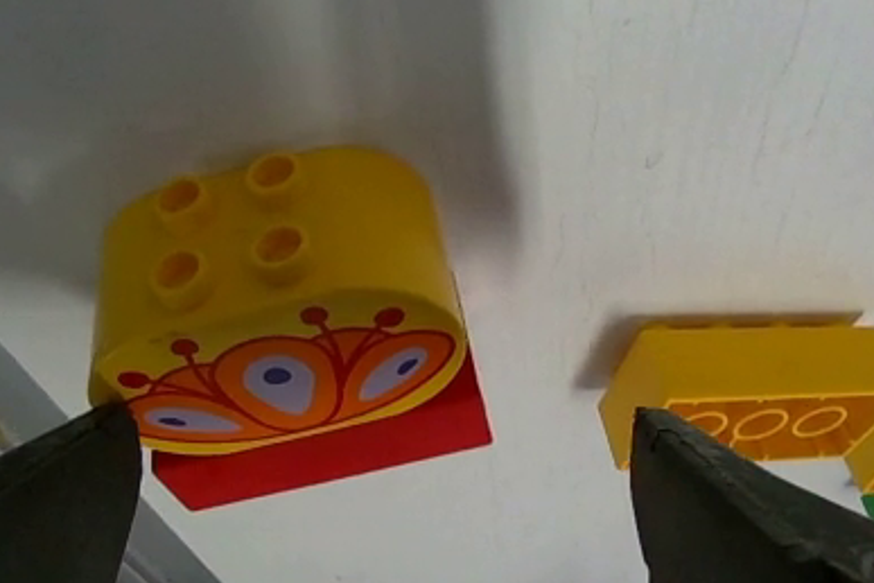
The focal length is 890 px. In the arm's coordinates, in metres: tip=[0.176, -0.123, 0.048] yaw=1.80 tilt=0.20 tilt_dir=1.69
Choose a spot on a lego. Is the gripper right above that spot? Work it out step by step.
Lego: pixel (782, 394)
Spot straight below the gripper: (374, 392)
Gap right in the image: about 0.090 m
Gap up in the image: about -0.036 m
Image right, in the arm's axes = (cos(yaw), sin(yaw)) = (cos(1.80), sin(1.80)) = (-0.227, 0.974)
Image up, in the arm's axes = (-sin(yaw), cos(yaw)) = (-0.974, -0.227)
Move = gap right * image right + gap up * image up = 0.090 * (-0.227, 0.974) + (-0.036) * (-0.974, -0.227) = (0.015, 0.096) m
Target = tip + move = (0.176, -0.123) + (0.015, 0.096) = (0.191, -0.027) m
Length of the move = sqrt(0.015^2 + 0.096^2) = 0.097 m
Lined up (within 0.02 m)? 0.097 >= 0.02, so no
